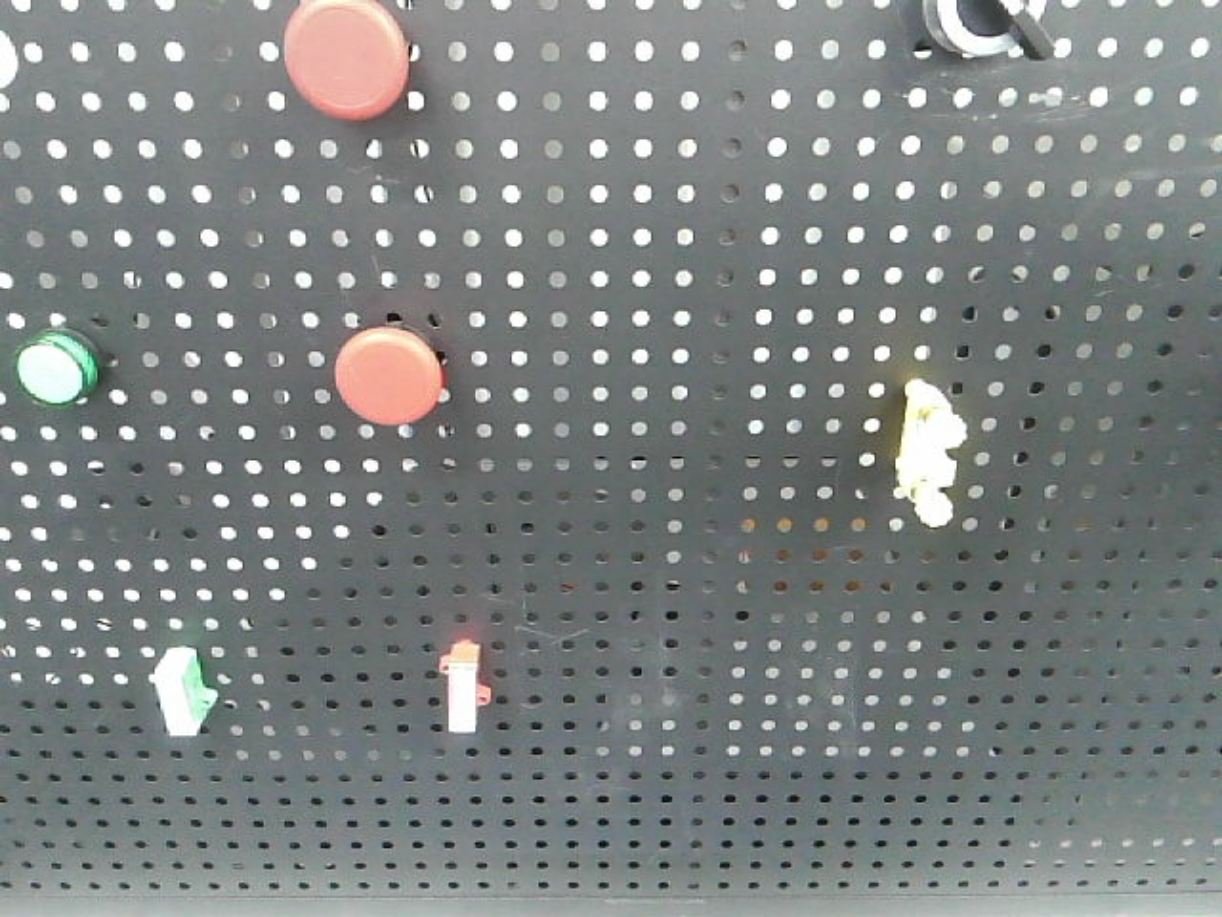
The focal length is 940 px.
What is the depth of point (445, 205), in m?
0.342
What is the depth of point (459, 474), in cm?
39.1
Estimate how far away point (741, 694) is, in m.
0.442
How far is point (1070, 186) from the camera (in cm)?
34.1
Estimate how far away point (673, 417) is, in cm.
38.1
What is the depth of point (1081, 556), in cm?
41.2
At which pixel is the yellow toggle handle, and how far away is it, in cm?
(936, 426), 34.4 cm
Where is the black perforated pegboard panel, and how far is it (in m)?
(678, 274), 0.353 m
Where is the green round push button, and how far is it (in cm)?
(54, 367), 35.2 cm
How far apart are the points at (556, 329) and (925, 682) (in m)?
0.242
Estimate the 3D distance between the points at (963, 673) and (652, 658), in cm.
14.6
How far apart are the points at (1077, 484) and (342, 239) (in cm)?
31.4
